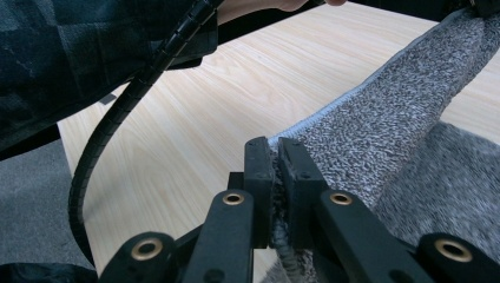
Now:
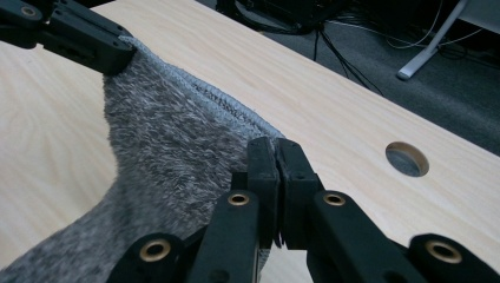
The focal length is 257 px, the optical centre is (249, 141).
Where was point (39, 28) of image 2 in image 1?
moved
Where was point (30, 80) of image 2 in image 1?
[269, 71]
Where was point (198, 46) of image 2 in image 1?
[405, 42]
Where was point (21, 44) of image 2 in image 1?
moved
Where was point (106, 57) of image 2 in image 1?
moved
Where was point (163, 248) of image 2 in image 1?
on the gripper
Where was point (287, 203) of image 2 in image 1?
on the gripper
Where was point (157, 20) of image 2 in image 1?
[350, 25]
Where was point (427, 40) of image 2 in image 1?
out of view
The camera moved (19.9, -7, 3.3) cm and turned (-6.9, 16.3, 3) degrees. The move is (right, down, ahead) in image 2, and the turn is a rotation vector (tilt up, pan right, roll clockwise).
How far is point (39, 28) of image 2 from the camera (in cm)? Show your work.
Same point in image 1: it moved, so can't triangulate
Depth ≈ 12.3 cm
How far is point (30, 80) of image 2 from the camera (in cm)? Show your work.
Same point in image 1: (269, 71)
Lens distortion: small
With the camera's turn undone = (269, 71) rotated by (6.9, -16.3, -3) degrees = (189, 35)
Shift in x = 189 − 30 = 159 px
Pixels from centre = 189 − 249 = -60 px
Depth = (focal length × move right − pixels from centre × move ahead) ÷ shift = (257 × 19.9 − (-60) × 3.3) ÷ 159 = (5114.3 − (-198)) ÷ 159 = 5312.3 ÷ 159 = 33.4 cm
